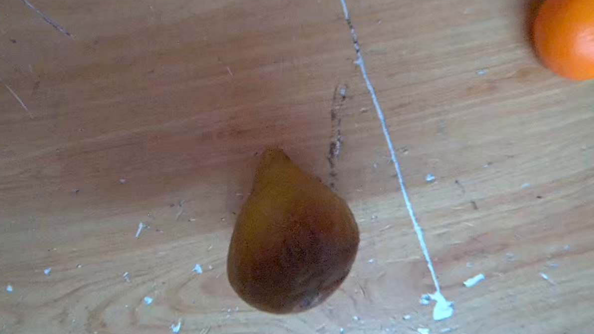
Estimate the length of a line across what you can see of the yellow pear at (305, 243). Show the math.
Physical size ≈ 4.7 cm
Edges: (237, 215), (352, 263)
Size in pixels = √((352 - 237)² + (263 - 215)²) = 125 px
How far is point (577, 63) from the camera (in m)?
0.15
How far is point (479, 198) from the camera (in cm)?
16.8
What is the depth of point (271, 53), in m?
0.16
